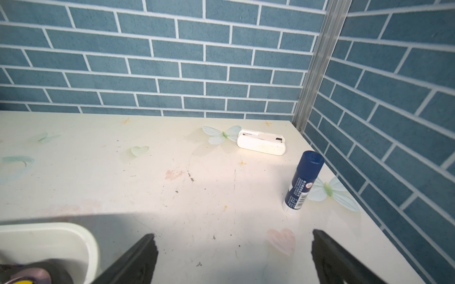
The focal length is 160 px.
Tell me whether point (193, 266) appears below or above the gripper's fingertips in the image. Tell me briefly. In the image, point (193, 266) is below the gripper's fingertips.
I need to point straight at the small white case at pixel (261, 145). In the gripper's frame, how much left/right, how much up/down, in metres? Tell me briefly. It's 0.07m right and 0.06m down in the gripper's frame.
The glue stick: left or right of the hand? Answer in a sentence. From the hand's current position, the glue stick is to the right.
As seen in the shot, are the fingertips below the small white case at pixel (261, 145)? Yes.
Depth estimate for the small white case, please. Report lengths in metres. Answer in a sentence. The small white case appears at a camera distance of 0.34m.
